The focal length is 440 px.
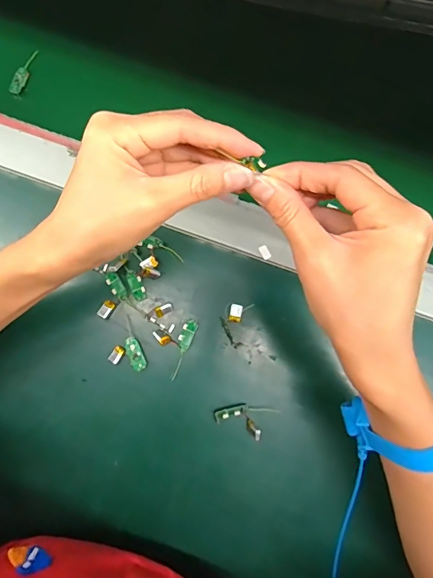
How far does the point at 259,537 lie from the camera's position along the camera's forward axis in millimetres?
376

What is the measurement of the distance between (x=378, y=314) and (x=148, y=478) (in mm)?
252

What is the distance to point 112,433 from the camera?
1.243ft

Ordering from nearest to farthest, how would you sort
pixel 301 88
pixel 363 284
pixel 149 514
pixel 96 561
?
pixel 363 284 → pixel 96 561 → pixel 149 514 → pixel 301 88

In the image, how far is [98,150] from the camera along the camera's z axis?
0.697ft

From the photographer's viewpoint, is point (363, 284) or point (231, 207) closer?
point (363, 284)

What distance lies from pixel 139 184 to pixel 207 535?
29.6 centimetres

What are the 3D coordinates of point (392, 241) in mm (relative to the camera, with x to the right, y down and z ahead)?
(82, -23, 210)

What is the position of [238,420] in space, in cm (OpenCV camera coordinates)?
(1.8, 10.9, 38.2)

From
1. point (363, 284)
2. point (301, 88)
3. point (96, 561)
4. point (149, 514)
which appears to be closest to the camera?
point (363, 284)

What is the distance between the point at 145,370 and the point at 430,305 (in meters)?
0.25

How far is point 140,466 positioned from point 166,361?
0.285 ft

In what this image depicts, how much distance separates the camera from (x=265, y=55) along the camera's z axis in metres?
0.50

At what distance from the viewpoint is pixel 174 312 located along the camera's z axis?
38.6cm

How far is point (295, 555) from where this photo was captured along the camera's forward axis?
37.0 cm

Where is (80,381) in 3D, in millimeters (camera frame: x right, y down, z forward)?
(-118, 79, 382)

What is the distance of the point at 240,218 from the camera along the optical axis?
0.40 m

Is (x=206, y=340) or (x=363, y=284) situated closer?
(x=363, y=284)

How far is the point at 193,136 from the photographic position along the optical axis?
22.1 centimetres

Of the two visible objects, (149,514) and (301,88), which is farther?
(301,88)

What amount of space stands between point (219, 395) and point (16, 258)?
0.684 feet

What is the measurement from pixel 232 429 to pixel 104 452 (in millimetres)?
109

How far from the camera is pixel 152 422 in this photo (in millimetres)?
379
